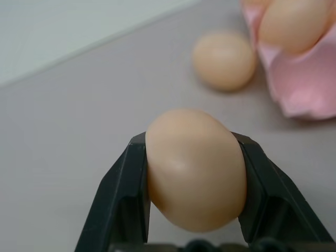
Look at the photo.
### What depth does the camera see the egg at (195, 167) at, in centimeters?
6.7 centimeters

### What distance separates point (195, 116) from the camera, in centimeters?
7.9 centimeters

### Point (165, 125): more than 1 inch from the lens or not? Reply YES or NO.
YES

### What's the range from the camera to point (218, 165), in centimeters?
6.7 centimeters

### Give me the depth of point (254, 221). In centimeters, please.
6.5 centimeters

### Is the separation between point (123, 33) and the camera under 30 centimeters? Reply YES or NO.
YES

